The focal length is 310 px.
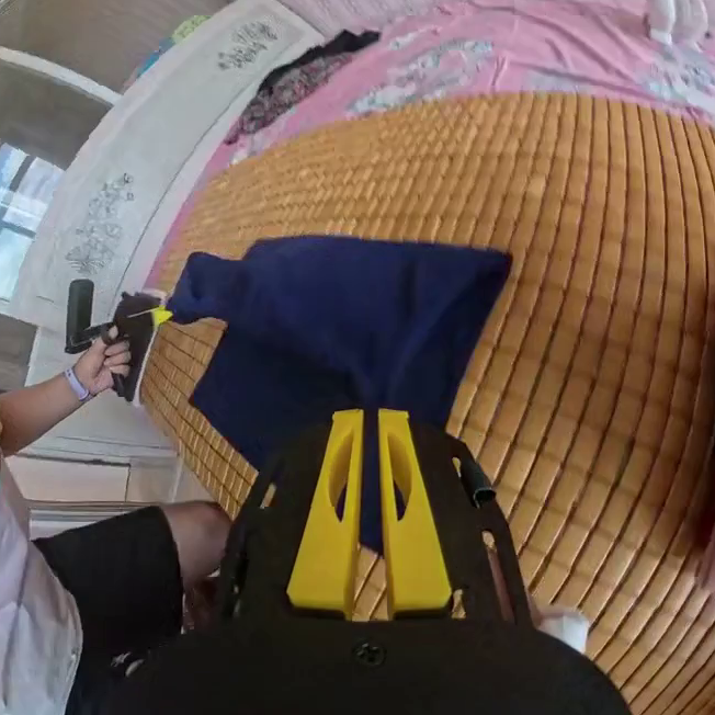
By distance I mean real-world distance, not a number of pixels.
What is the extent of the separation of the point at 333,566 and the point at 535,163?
0.45m

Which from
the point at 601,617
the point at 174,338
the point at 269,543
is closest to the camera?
the point at 269,543

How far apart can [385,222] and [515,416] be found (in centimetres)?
31.3

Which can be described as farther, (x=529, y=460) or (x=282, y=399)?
(x=282, y=399)

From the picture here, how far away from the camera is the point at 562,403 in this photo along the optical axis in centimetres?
22.4

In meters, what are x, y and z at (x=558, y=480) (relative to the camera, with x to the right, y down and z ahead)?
(0.166, 0.095, 0.205)

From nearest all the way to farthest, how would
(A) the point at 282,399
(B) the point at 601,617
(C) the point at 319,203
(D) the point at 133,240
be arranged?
(B) the point at 601,617 → (A) the point at 282,399 → (C) the point at 319,203 → (D) the point at 133,240

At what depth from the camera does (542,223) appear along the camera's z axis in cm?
28.6

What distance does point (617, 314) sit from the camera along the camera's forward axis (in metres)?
0.22

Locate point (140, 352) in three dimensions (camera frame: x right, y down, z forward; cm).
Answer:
(-64.4, -3.8, 79.5)

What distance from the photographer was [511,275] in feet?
0.94

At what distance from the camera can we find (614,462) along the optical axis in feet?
0.60

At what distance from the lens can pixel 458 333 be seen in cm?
29.5

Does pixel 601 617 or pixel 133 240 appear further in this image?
pixel 133 240

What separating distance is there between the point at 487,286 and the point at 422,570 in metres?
0.29

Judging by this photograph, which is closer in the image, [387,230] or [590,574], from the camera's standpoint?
[590,574]

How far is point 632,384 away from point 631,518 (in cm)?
11.1

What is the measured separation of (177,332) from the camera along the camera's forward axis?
706 millimetres

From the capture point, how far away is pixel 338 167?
54.1 centimetres

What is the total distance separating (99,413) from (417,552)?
1632 mm

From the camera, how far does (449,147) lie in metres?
0.40

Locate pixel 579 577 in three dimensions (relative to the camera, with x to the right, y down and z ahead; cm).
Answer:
(18.2, 17.0, 16.4)

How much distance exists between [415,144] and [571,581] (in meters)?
0.60
